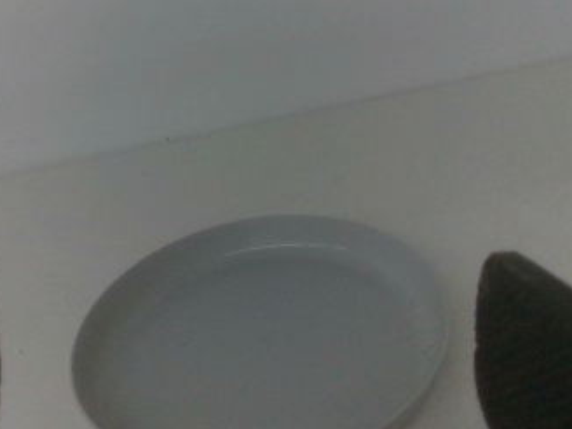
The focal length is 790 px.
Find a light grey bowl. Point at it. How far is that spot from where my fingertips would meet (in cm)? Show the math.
Where the fingertips would meet: pixel (237, 323), depth ≈ 11.9 cm
Light grey bowl: pixel (271, 326), depth ≈ 41.4 cm
Ahead = object depth - fingertip depth = 41.4 - 11.9 = 29.5 cm
Right of the fingertips ≈ 2.8 cm
Down from the fingertips ≈ 7.9 cm
Straight-line distance = √(ahead² + right² + down²) = √(29.5² + 2.8² + 7.9²) = 30.7 cm
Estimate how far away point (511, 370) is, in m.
0.107
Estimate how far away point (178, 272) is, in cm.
47.1
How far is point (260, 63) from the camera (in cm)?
63.6
